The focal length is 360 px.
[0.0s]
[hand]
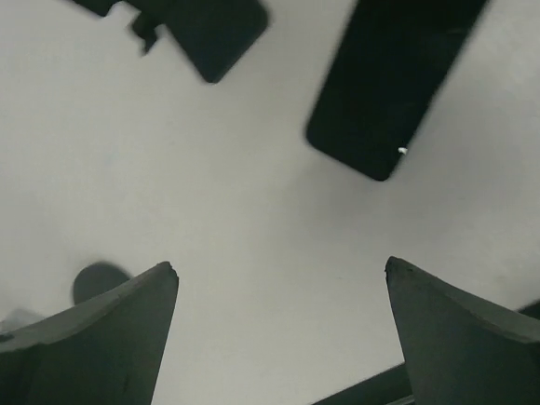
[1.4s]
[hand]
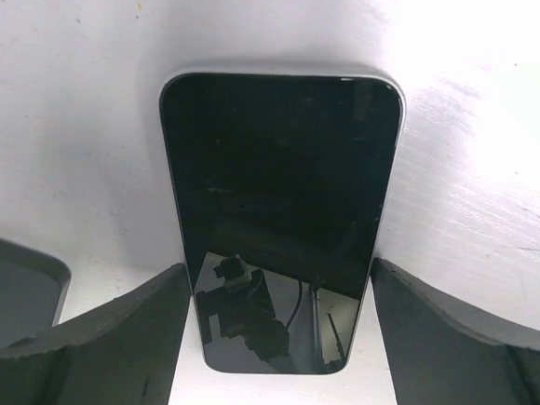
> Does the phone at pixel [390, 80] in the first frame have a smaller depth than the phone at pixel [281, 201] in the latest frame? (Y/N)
N
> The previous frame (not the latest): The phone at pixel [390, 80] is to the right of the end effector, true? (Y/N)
Y
